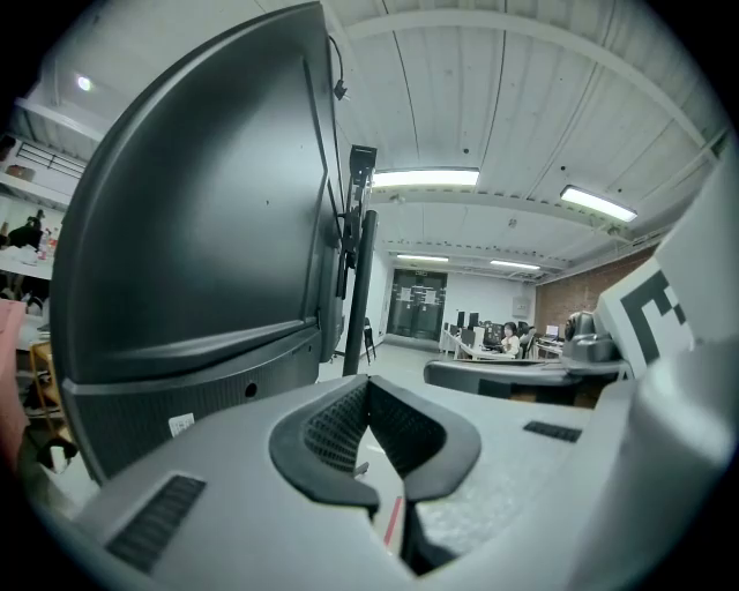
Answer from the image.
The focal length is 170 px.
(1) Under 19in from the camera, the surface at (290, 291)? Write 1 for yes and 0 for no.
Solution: 1
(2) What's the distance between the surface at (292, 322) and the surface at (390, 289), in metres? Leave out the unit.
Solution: 4.928
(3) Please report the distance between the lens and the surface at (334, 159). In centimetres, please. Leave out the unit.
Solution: 40.5
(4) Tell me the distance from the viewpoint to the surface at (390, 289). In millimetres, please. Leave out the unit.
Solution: 5117
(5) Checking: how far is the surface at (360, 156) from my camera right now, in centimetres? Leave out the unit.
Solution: 66.0
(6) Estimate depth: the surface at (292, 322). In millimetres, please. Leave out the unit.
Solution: 260
